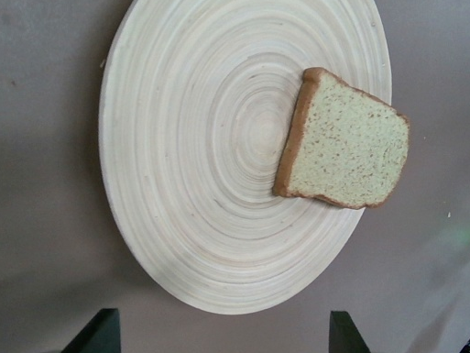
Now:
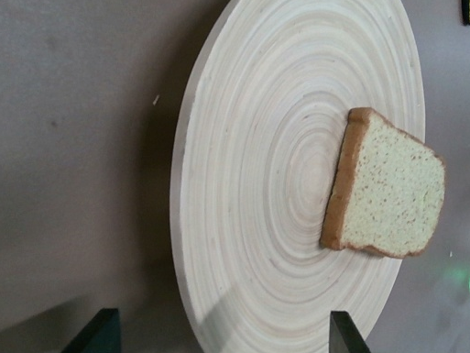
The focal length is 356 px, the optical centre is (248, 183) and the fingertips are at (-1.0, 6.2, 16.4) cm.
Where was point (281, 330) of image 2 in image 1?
[225, 259]
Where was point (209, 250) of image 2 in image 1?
[141, 185]
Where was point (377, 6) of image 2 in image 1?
out of view
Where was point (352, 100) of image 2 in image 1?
[307, 60]
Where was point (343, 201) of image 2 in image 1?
[292, 153]
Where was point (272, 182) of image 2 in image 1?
[216, 134]
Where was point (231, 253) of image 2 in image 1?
[169, 190]
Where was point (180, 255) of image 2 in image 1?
[107, 187]
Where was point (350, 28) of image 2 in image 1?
out of view
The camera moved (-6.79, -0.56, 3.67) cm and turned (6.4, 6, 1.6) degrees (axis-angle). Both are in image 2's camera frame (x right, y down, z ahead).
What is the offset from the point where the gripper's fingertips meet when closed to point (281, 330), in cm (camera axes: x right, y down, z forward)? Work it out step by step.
Match in image 1: (225, 259)
Lens distortion: small
With the camera's turn undone = (225, 259) rotated by (-6.4, -6, -1.6) degrees = (189, 304)
Parallax in x = 189 - 281 = -92 px
Pixels from centre = 189 - 248 = -59 px
Depth = (focal length * move right - pixels from centre * move ahead) / parallax = (356 * (-6.79) - (-59) * 3.67) / (-92) = (-2417.24 - (-216.53)) / (-92) = -2200.71 / (-92) = 23.9 cm
Right of the camera = (x - centre x) * depth / focal length = (281 - 248) * 23.9 / 356 = 2.2 cm
Down from the camera = (y - centre y) * depth / focal length = (330 - 183) * 23.9 / 356 = 9.9 cm
Offset = (right, down, depth) - fingertips = (2.2, 9.9, 23.9) - (-1.0, 6.2, 16.4) = (3.2, 3.7, 7.5) cm
Would the fingertips close on that exact spot? no
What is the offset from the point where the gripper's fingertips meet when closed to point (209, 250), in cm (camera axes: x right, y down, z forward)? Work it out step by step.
Match in image 1: (141, 185)
Lens distortion: small
With the camera's turn undone = (141, 185) rotated by (-6.4, -6, -1.6) degrees = (99, 230)
Parallax in x = 99 - 209 = -110 px
Pixels from centre = 99 - 248 = -149 px
Depth = (focal length * move right - pixels from centre * move ahead) / parallax = (356 * (-6.79) - (-149) * 3.67) / (-110) = (-2417.24 - (-546.83)) / (-110) = -1870.41 / (-110) = 17.0 cm
Right of the camera = (x - centre x) * depth / focal length = (209 - 248) * 17.0 / 356 = -1.9 cm
Down from the camera = (y - centre y) * depth / focal length = (250 - 183) * 17.0 / 356 = 3.2 cm
Offset = (right, down, depth) - fingertips = (-1.9, 3.2, 17.0) - (-1.0, 6.2, 16.4) = (-0.9, -3.0, 0.6) cm
Would the fingertips close on that exact spot? no
